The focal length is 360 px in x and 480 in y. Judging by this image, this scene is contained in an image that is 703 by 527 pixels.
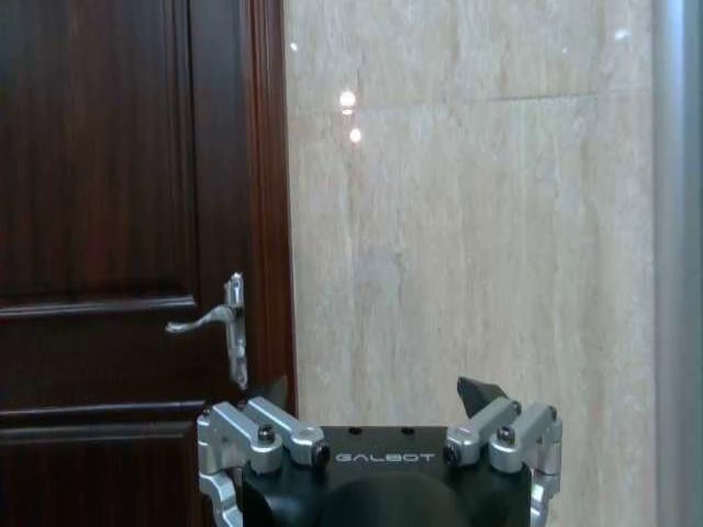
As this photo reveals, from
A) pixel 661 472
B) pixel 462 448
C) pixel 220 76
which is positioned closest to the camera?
pixel 462 448

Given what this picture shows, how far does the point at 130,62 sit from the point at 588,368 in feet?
2.69

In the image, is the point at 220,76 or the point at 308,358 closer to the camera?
the point at 308,358

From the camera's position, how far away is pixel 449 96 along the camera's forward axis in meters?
0.50

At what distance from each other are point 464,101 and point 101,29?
0.62 m

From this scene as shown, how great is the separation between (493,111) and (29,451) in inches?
35.27

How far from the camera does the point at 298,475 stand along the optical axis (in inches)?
5.03

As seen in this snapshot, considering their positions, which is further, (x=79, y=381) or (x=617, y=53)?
(x=79, y=381)

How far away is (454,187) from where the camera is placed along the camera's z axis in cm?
50.4

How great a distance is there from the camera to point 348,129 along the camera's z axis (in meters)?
0.51

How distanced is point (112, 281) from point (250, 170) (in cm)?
33.2

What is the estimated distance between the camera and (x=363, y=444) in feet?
0.47

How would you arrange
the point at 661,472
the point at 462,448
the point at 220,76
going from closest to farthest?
1. the point at 462,448
2. the point at 661,472
3. the point at 220,76

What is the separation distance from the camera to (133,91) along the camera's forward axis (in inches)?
24.32

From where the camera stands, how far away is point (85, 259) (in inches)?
24.76

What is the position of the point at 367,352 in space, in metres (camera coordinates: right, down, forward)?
(0.017, 0.091, 0.513)

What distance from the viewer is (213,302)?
24.35 inches

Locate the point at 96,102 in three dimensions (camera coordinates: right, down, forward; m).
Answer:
(-0.455, -0.217, 0.622)

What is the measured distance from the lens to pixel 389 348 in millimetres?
512

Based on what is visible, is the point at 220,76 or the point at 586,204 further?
the point at 220,76

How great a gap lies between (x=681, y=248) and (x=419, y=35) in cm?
40.5

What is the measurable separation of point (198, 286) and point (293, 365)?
0.792 feet

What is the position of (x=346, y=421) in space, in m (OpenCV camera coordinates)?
(-0.013, 0.166, 0.516)
